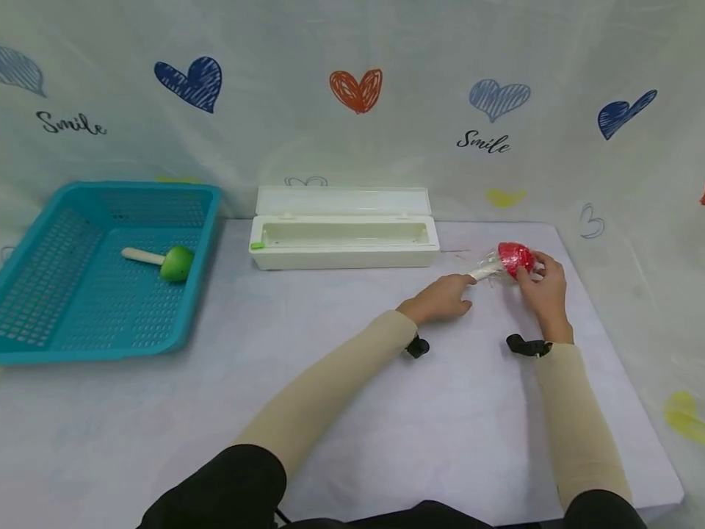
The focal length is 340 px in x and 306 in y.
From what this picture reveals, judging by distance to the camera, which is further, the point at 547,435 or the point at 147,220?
the point at 147,220

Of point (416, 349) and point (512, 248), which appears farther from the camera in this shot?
point (512, 248)

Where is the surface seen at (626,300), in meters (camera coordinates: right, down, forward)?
(0.505, 0.073, 0.573)

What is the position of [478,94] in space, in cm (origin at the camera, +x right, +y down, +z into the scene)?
(18.0, -26.8, 46.8)

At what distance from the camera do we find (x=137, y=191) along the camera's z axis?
2.236ft

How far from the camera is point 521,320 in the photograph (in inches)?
24.71

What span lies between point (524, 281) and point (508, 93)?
0.34 m

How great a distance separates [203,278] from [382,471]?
0.48m

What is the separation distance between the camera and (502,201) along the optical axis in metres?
0.70

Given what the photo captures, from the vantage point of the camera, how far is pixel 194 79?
1.517 ft

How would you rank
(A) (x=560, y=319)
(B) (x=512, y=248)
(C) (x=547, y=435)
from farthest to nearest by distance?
(B) (x=512, y=248), (A) (x=560, y=319), (C) (x=547, y=435)

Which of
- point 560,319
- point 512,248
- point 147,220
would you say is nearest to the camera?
point 560,319

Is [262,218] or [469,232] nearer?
[262,218]

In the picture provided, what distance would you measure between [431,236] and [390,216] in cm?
9.3

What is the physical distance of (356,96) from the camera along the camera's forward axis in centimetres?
48.0

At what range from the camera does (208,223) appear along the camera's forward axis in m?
0.62

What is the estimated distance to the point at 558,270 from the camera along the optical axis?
579 millimetres

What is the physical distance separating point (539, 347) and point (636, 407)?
0.23 meters

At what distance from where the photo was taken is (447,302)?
1.788 ft

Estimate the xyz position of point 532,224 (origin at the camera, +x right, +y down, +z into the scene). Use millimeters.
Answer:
(451, -112, 808)

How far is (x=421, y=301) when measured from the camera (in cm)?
53.8

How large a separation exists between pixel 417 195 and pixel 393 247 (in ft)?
0.44

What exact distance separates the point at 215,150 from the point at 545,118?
21.35 inches
